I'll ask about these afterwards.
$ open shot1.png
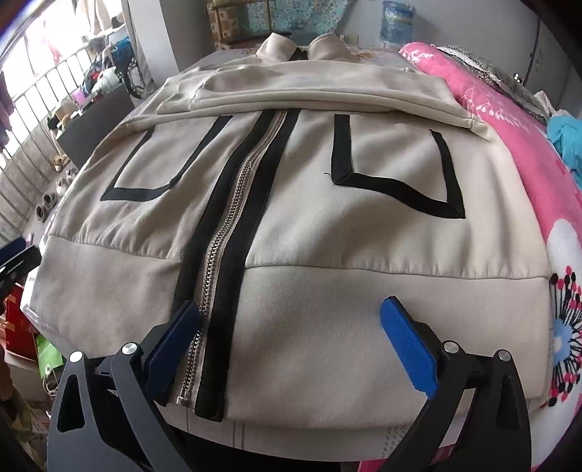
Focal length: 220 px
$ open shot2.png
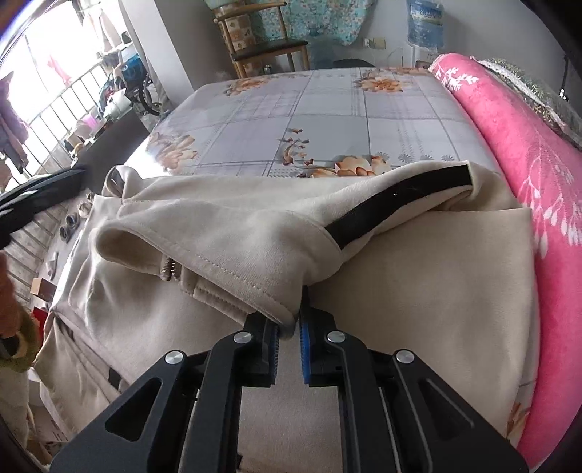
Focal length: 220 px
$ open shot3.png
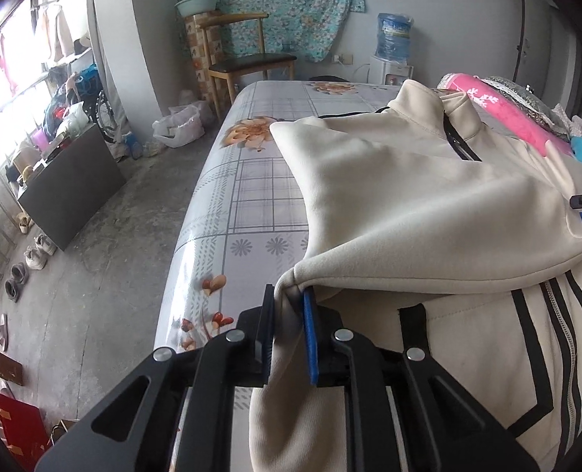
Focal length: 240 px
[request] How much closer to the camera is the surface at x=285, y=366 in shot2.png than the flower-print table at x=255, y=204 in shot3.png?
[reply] 8.1 centimetres
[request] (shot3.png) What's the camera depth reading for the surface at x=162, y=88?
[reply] roughly 112.4 centimetres
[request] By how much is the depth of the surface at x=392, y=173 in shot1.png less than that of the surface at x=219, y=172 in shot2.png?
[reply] 8.2 centimetres
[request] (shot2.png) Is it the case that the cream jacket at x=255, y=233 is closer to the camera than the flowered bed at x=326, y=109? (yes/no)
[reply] yes
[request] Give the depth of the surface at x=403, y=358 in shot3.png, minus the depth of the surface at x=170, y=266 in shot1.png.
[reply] -6.3 centimetres
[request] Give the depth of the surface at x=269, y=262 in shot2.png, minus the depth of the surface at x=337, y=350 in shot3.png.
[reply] 2.5 centimetres
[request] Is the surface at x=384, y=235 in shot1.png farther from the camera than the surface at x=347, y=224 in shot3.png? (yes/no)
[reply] no
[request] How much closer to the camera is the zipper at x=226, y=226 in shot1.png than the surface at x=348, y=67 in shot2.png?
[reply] 92.4 centimetres
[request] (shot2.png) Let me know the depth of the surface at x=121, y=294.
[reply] roughly 15.9 centimetres
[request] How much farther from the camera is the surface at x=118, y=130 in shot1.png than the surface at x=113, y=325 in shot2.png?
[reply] 7.6 centimetres
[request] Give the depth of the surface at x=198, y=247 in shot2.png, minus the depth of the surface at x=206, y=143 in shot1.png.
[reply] -8.8 centimetres
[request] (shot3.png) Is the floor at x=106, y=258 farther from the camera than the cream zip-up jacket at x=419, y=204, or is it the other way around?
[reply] the floor
